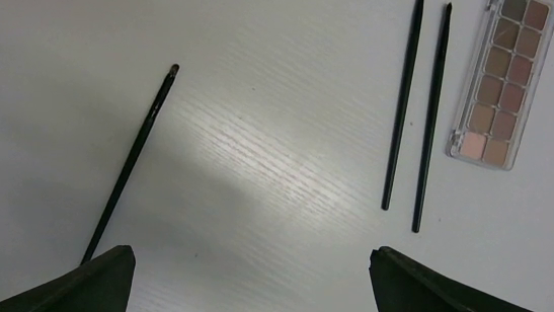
Do you know how far the fingertips are from the thin black pencil at (148, 122)? Answer in a sentence. -> Right now, the thin black pencil at (148, 122) is 13.9 centimetres from the gripper tips.
Do you know how far the fingertips are from the long nude palette at (520, 18)? Answer in a sentence. -> Right now, the long nude palette at (520, 18) is 28.4 centimetres from the gripper tips.
Do you know how far the fingertips are from the black stick at (416, 22)? Answer in a sentence. -> Right now, the black stick at (416, 22) is 22.3 centimetres from the gripper tips.
